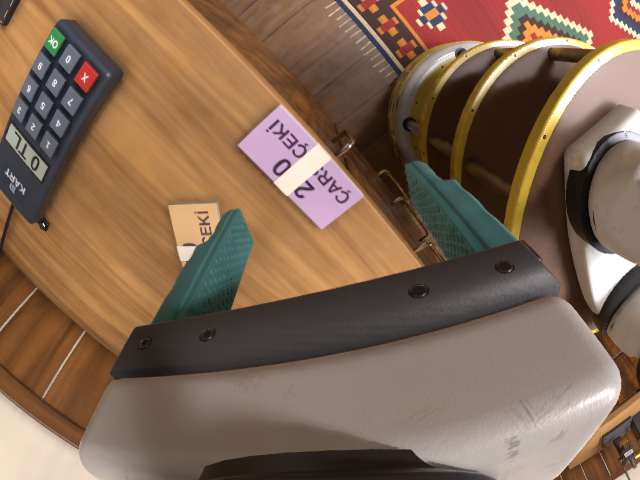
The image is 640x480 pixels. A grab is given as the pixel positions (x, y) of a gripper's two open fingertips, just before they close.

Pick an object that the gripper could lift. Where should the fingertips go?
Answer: [[275, 192], [329, 144]]

